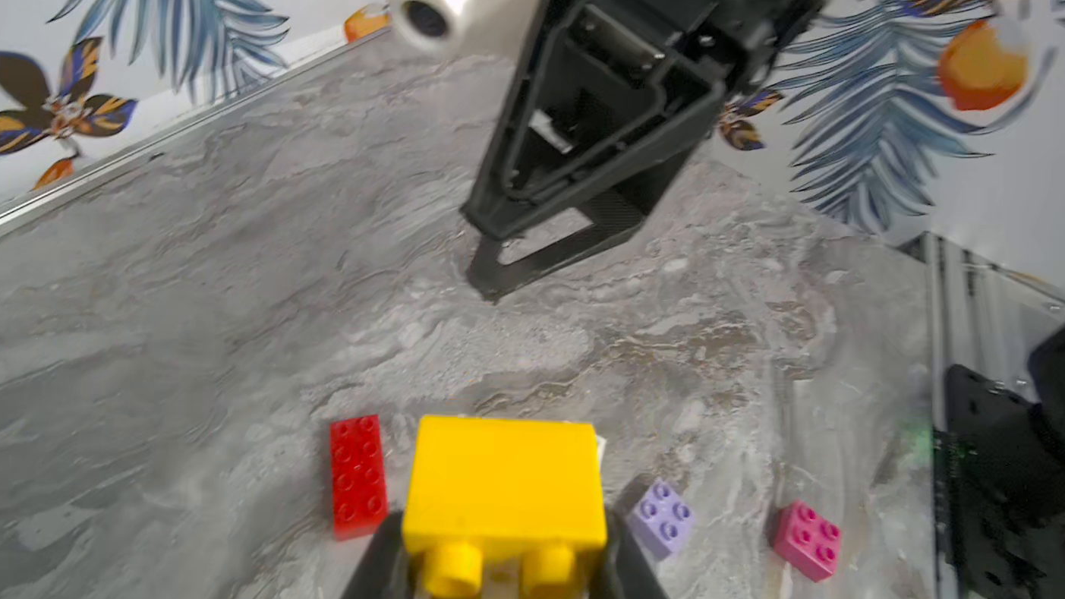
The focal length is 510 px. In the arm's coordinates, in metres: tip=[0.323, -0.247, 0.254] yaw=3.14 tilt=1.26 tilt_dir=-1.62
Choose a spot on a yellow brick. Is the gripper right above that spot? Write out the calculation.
Yellow brick: pixel (503, 493)
Where the gripper would land: (507, 543)
Error right in the image ≈ -0.003 m
Error up in the image ≈ 0.002 m
Image right, in the arm's axes = (cos(yaw), sin(yaw)) = (cos(3.14), sin(3.14)) = (-1.000, 0.002)
Image up, in the arm's axes = (-sin(yaw), cos(yaw)) = (-0.002, -1.000)
Move = error right * image right + error up * image up = -0.003 * (-1.000, 0.002) + 0.002 * (-0.002, -1.000) = (0.003, -0.002) m
New position = tip + move = (0.323, -0.247) + (0.003, -0.002) = (0.326, -0.249) m
Length of the move = sqrt(0.003^2 + (-0.002)^2) = 0.004 m
Lined up (within 0.02 m)? 0.004 < 0.02, so yes
